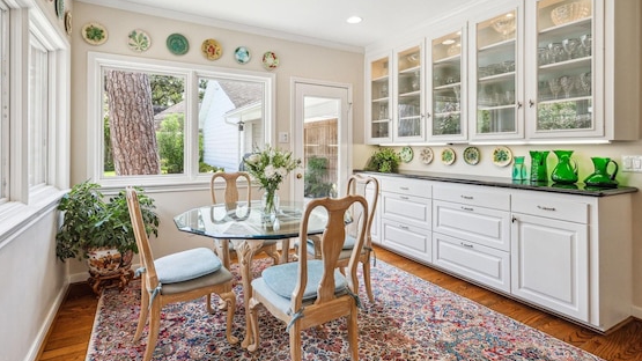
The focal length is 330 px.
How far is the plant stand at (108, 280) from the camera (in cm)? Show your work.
Endpoints: (87, 281), (134, 274)
Real size ≈ 38.1 cm
Size in pixels = √((134 - 87)² + (281 - 274)²) = 48 px
Depth = focal length × real size / size in pixels = 330 × 38.1 / 48 = 261.9 cm
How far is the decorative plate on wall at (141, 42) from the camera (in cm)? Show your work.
Endpoints: (127, 40), (151, 40)
Real size ≈ 22.9 cm
Size in pixels = 151 - 127 = 24 px
Depth = focal length × real size / size in pixels = 330 × 22.9 / 24 = 314.9 cm
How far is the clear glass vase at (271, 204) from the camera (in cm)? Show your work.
Endpoints: (270, 190), (272, 223)
Real size ≈ 23.8 cm
Size in pixels = √((272 - 270)² + (223 - 190)²) = 33 px
Depth = focal length × real size / size in pixels = 330 × 23.8 / 33 = 238.0 cm
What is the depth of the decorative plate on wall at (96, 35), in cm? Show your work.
Endpoints: (81, 34), (108, 34)
Real size ≈ 24.2 cm
Size in pixels = 108 - 81 = 27 px
Depth = focal length × real size / size in pixels = 330 × 24.2 / 27 = 295.8 cm
